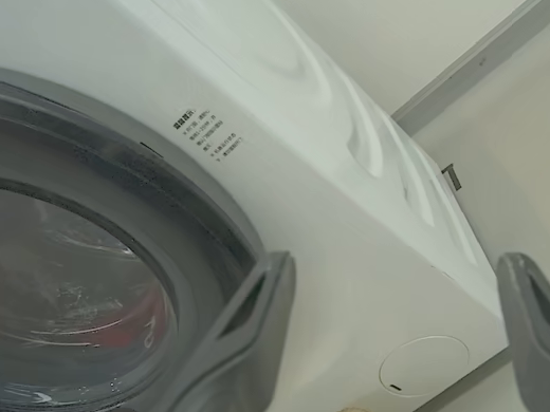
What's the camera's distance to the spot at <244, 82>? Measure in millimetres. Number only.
437
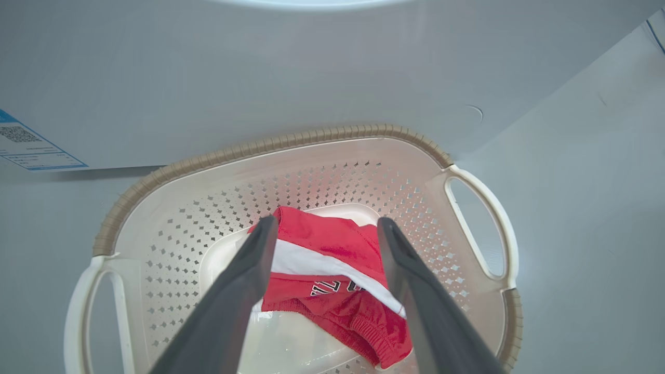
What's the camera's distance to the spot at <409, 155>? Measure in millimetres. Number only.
206
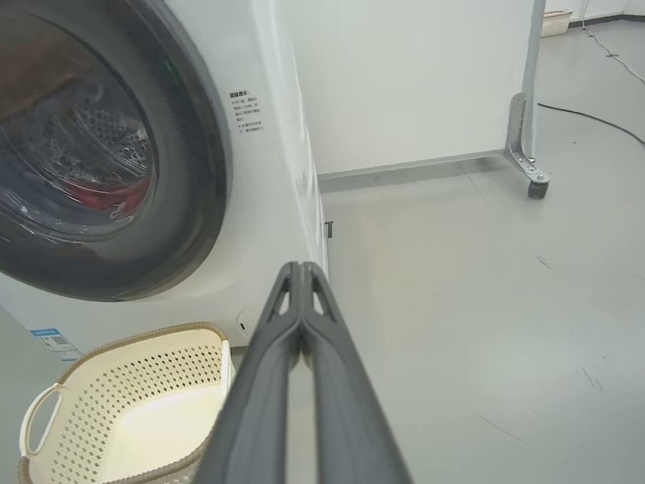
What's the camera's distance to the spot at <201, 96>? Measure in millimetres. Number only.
332
